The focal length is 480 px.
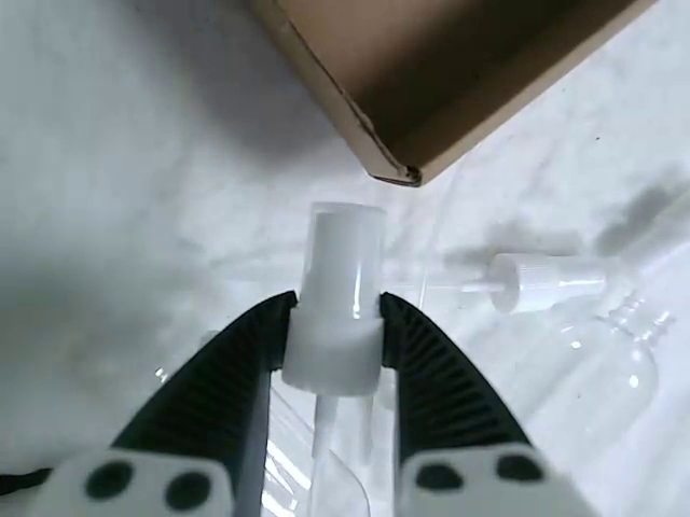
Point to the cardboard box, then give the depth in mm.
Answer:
(431, 77), 187 mm

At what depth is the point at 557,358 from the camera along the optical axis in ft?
0.694

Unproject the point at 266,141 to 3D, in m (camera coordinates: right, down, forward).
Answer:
(-0.032, -0.043, 0.180)

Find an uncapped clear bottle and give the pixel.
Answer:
(604, 366)

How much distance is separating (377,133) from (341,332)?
0.297 ft

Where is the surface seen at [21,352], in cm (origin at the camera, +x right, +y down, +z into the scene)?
(-11.8, 3.3, 17.3)

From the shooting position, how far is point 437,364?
107 millimetres

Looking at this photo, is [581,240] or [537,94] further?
[581,240]

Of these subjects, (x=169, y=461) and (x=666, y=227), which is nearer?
(x=169, y=461)

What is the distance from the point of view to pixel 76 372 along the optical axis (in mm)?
177

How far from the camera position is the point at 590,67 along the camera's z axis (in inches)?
7.89

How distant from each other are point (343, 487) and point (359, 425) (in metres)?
0.027

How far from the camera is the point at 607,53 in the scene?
7.92 inches

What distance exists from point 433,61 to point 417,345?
120mm

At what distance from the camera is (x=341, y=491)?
203 millimetres

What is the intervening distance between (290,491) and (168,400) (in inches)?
4.99

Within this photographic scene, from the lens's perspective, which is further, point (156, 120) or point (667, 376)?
point (667, 376)

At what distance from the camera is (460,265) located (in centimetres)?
20.1

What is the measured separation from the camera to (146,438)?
0.275 feet
